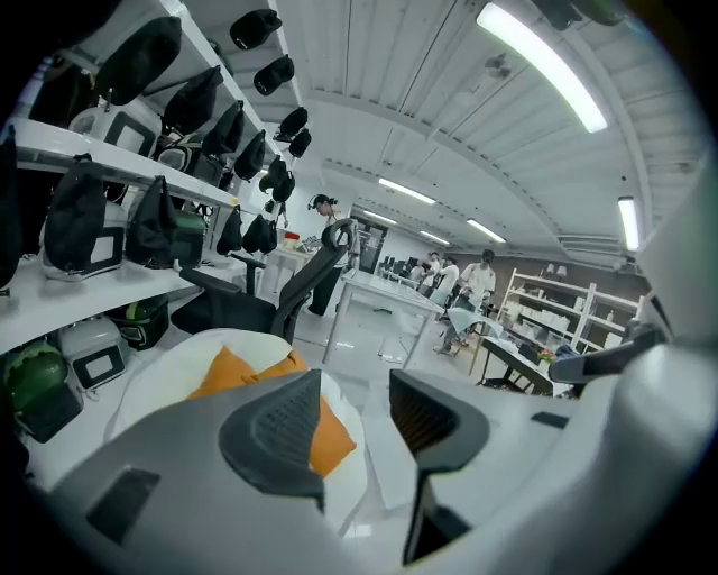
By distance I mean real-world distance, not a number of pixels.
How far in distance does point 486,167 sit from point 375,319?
2.649 metres

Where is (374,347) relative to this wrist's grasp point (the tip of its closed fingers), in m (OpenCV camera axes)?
(0.183, 0.641, 1.772)

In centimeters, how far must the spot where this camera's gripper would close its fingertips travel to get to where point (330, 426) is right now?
46.4

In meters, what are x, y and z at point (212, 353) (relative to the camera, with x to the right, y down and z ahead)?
(-0.532, 0.242, 0.486)

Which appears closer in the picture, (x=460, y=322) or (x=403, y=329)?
(x=403, y=329)

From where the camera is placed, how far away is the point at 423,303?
2.894ft

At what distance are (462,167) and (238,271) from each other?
10.959ft

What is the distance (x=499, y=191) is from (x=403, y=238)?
2914 mm

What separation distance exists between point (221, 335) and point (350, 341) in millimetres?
1433

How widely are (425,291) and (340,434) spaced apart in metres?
4.319

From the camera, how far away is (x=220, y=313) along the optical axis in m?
0.546

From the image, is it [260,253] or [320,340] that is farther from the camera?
[320,340]

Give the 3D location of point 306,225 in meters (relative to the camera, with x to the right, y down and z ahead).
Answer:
(-1.381, -1.697, 4.363)

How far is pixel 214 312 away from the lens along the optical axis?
52.4cm

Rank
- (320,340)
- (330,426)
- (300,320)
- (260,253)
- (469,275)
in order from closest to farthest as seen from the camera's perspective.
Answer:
(330,426), (260,253), (320,340), (300,320), (469,275)

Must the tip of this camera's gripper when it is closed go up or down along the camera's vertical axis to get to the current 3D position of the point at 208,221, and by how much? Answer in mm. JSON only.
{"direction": "up", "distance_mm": 642}

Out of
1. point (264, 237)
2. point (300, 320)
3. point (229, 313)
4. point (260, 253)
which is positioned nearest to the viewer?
point (229, 313)

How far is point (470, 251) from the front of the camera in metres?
4.761

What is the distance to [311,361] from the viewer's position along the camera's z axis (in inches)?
51.81

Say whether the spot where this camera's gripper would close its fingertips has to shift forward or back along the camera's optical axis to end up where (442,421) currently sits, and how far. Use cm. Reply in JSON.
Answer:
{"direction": "back", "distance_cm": 5.9}

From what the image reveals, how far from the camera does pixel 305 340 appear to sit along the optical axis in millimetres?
1576

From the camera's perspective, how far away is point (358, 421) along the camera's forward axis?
0.630 m

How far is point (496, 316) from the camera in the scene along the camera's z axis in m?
3.621

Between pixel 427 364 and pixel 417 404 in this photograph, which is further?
pixel 427 364

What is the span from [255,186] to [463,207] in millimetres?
4142

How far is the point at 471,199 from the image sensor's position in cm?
293.7

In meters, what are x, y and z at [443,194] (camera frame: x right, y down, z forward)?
(1.929, -2.075, 3.280)
